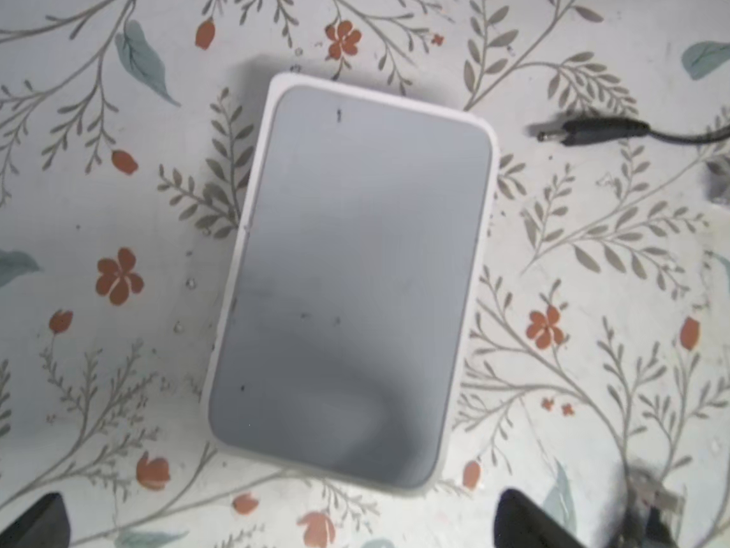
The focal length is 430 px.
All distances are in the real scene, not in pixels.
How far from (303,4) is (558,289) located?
0.415 ft

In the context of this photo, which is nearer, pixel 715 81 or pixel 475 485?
pixel 475 485

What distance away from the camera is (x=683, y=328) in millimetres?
167

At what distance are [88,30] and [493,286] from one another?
162 millimetres

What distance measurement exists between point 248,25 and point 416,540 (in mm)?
171

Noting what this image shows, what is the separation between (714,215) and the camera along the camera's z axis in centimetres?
17.1

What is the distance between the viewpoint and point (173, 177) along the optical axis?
0.446ft

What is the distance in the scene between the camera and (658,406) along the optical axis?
0.163m

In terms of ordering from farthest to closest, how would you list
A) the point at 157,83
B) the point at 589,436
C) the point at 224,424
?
the point at 589,436, the point at 157,83, the point at 224,424

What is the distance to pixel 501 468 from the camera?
15.2 centimetres

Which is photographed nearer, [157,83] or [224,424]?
[224,424]

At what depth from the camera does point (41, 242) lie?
0.126 metres

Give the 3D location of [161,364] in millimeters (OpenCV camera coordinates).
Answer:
(-68, 28, 132)

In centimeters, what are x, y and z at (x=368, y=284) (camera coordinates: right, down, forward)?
(0.0, 0.3, 12.7)

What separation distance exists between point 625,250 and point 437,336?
78 millimetres

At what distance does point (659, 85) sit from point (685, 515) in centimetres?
13.4

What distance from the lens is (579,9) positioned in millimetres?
168

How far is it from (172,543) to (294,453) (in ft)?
0.181

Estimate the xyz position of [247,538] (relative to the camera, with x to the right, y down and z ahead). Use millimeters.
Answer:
(-39, 80, 134)

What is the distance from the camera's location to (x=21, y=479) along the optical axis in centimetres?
12.0

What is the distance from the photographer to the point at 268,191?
0.400 ft

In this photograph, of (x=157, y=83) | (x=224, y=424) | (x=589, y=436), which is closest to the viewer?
(x=224, y=424)
